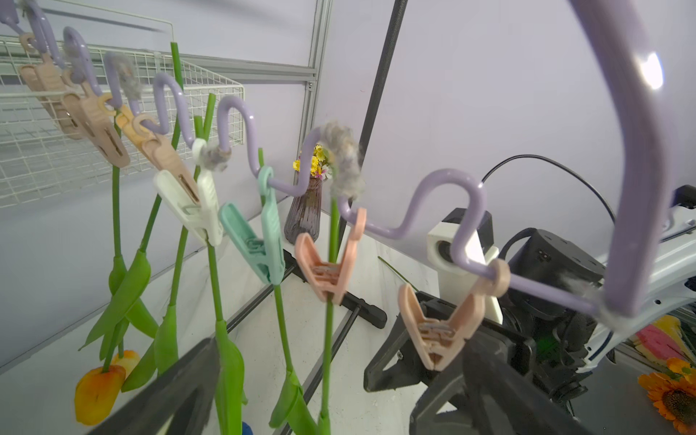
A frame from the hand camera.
how much sideways and how much vertical for the gripper to target the orange tulip seen at (98, 388)
Report lengths in inches.
Left 9 in, down 6 in
I need the approach-axis distance from the fingertips to the orange tulip seen at (98, 388). Report lengths in inches.
3 in
